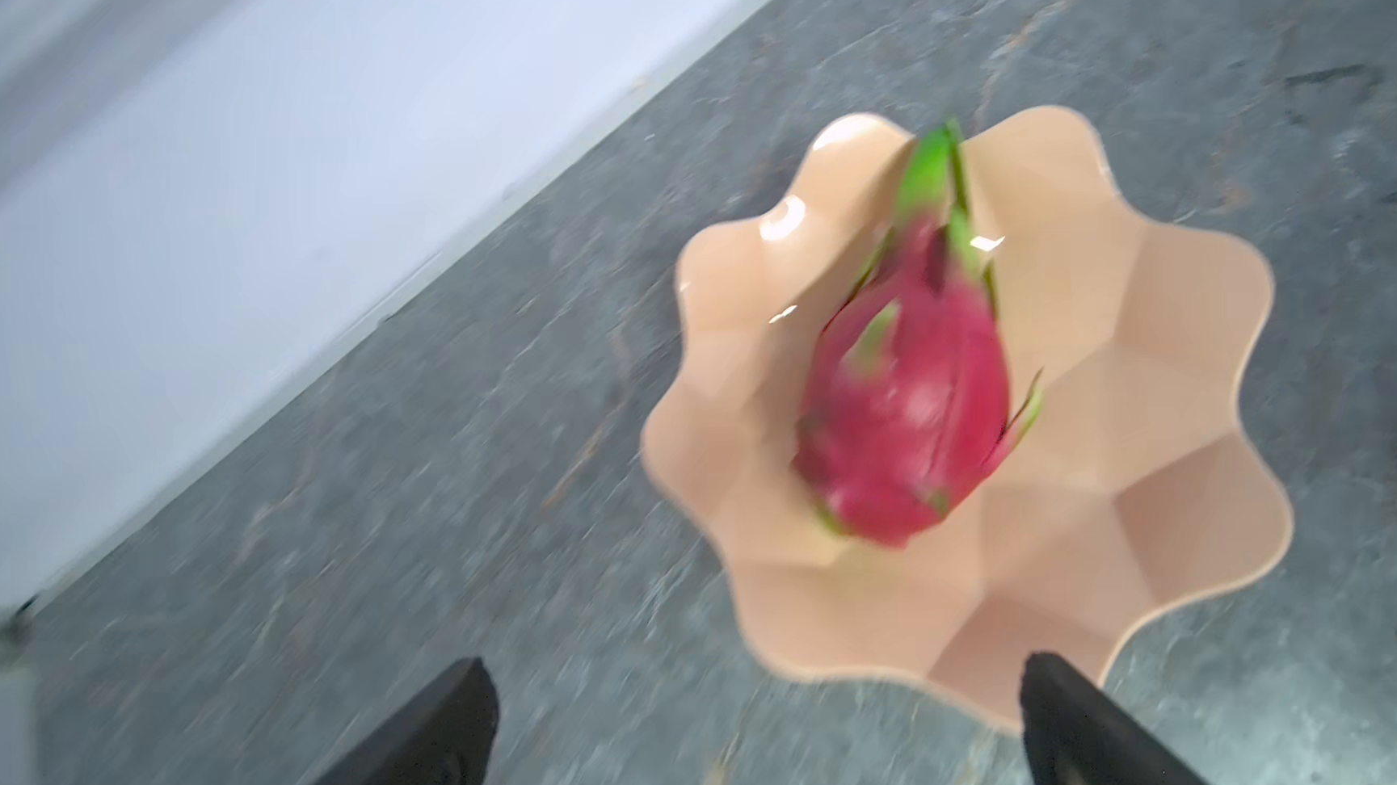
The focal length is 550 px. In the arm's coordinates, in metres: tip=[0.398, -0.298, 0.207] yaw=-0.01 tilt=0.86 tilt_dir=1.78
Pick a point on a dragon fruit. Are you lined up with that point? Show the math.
Dragon fruit: pixel (909, 427)
Where the gripper would land if lowered vertically: (822, 645)
Error right in the image ≈ 0.040 m
Error up in the image ≈ 0.072 m
Image right, in the arm's axes = (cos(yaw), sin(yaw)) = (cos(-0.01), sin(-0.01)) = (1.000, -0.010)
Image up, in the arm's axes = (-sin(yaw), cos(yaw)) = (0.010, 1.000)
Move = error right × image right + error up × image up = 0.040 × (1.000, -0.010) + 0.072 × (0.010, 1.000) = (0.041, 0.072) m
Target = tip + move = (0.398, -0.298) + (0.041, 0.072) = (0.439, -0.226) m
Distance to move = √(0.041² + 0.072²) = 0.083 m
Lined up (within 0.02 m)? 0.083 ≥ 0.02, so no
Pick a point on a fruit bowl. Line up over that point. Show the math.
Fruit bowl: pixel (1130, 515)
Where the gripper would land if lowered vertically: (822, 645)
Error right in the image ≈ 0.127 m
Error up in the image ≈ 0.045 m
Image right, in the arm's axes = (cos(yaw), sin(yaw)) = (cos(-0.01), sin(-0.01)) = (1.000, -0.010)
Image up, in the arm's axes = (-sin(yaw), cos(yaw)) = (0.010, 1.000)
Move = error right × image right + error up × image up = 0.127 × (1.000, -0.010) + 0.045 × (0.010, 1.000) = (0.127, 0.044) m
Target = tip + move = (0.398, -0.298) + (0.127, 0.044) = (0.525, -0.254) m
Distance to move = √(0.127² + 0.044²) = 0.134 m
Lined up already (within 0.02 m)? 0.134 ≥ 0.02, so no
